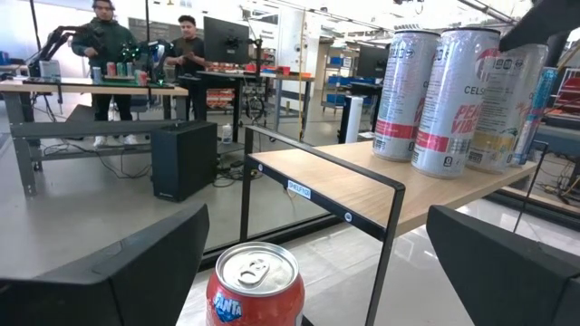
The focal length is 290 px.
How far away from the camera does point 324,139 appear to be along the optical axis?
454.0 cm

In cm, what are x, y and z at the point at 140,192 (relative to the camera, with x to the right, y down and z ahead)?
(-125.3, 21.7, 241.5)

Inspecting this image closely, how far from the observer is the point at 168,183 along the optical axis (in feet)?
7.633

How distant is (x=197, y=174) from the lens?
2.549m

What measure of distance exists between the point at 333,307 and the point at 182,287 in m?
0.294

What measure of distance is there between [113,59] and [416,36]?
276.7 centimetres

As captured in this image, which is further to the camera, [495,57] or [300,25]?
[300,25]

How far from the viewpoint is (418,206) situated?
10.26 inches

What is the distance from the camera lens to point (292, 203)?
2.505 meters

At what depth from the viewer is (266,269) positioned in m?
0.189

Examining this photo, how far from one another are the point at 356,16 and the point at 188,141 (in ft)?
13.262

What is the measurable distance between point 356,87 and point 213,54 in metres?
2.058

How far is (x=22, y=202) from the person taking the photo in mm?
2113

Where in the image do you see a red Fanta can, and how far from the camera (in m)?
[254,285], 0.177 m

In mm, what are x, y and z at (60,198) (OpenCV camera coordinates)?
(-1760, 247, 2201)

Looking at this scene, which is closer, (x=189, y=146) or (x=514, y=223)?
(x=514, y=223)

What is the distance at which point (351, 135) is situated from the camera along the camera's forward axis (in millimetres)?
2695

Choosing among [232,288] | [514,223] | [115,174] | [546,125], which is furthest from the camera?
[115,174]
